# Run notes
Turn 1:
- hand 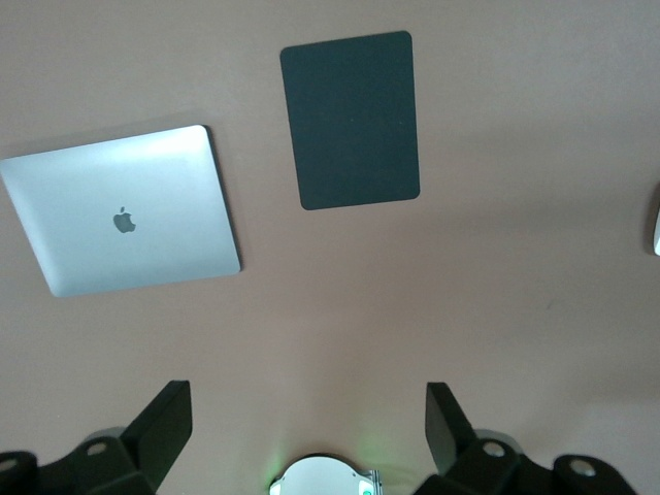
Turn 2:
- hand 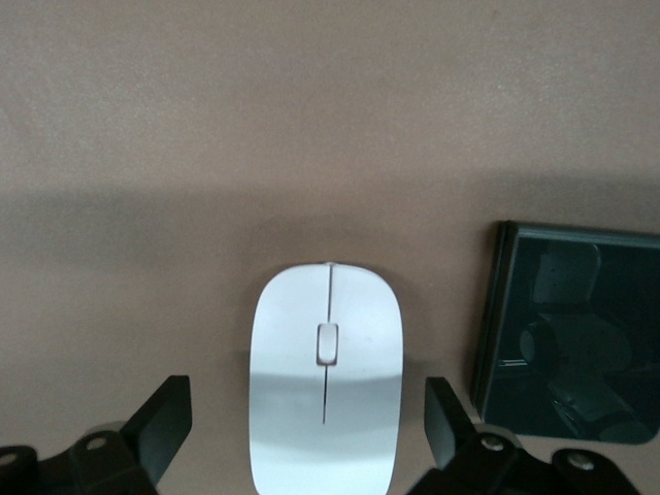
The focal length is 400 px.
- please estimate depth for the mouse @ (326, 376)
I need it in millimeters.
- roughly 144 mm
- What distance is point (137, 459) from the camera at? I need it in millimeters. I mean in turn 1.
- roughly 112 mm
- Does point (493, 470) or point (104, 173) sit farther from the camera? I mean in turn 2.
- point (104, 173)
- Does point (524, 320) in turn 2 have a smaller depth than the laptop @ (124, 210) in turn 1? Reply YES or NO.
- YES
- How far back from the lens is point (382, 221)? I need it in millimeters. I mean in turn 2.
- roughly 154 mm
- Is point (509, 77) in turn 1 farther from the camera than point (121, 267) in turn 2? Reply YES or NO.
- YES
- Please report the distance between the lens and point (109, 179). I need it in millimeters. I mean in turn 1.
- roughly 552 mm
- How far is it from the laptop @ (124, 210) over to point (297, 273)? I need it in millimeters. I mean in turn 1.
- roughly 262 mm
